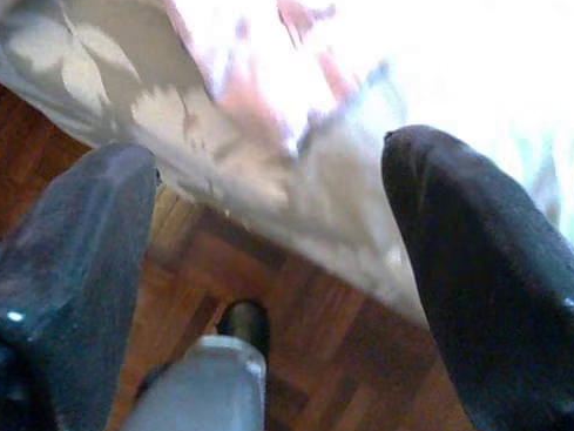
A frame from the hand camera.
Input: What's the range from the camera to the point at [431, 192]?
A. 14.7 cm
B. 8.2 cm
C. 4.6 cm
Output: B
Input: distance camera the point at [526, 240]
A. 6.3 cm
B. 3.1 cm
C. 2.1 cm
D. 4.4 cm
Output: A
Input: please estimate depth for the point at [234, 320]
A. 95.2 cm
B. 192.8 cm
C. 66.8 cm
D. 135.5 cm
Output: C
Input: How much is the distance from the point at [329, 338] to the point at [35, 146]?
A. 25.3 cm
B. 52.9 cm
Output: B
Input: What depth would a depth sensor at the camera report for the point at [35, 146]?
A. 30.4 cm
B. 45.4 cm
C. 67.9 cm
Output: C
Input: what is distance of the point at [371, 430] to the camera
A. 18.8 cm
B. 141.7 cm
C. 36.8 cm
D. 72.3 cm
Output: D
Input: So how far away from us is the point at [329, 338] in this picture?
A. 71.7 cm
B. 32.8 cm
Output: A
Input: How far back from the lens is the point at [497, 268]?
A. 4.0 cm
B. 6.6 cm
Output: B
